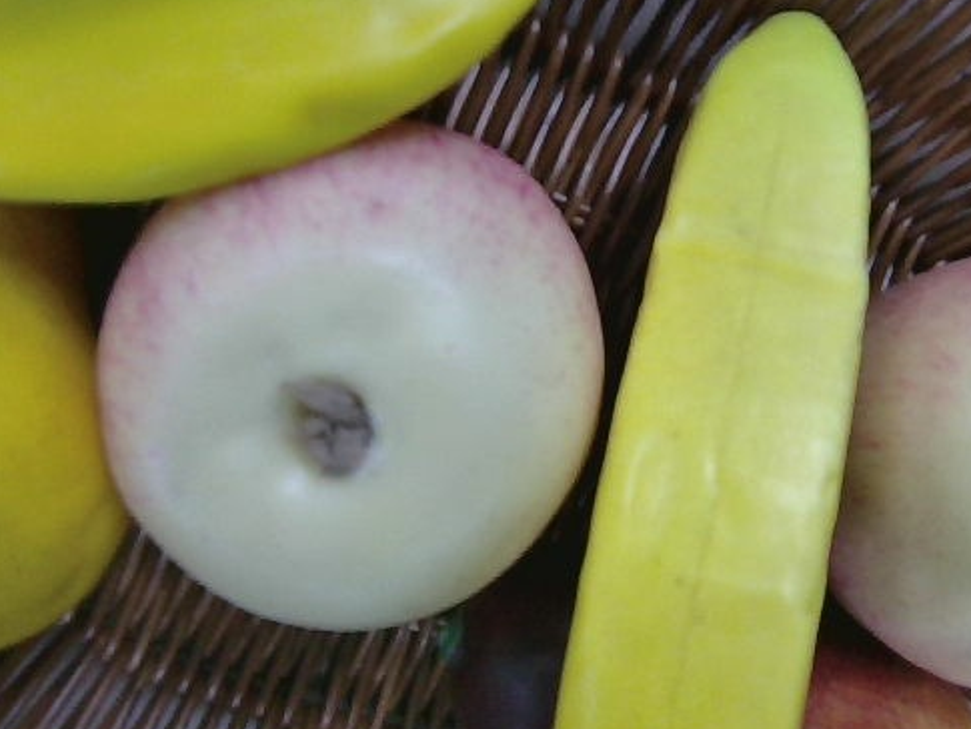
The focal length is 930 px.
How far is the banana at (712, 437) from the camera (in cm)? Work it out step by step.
True size ≈ 3.0 cm
Opposite edges: (614, 422), (843, 459)
Size in the image = √((843 − 614)² + (459 − 422)²) = 232 px
Distance from the camera = focal length × true size / size in the image = 930 × 3.0 / 232 = 12.0 cm
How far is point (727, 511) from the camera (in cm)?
11.8
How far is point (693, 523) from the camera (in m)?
0.118
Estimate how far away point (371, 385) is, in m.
0.121
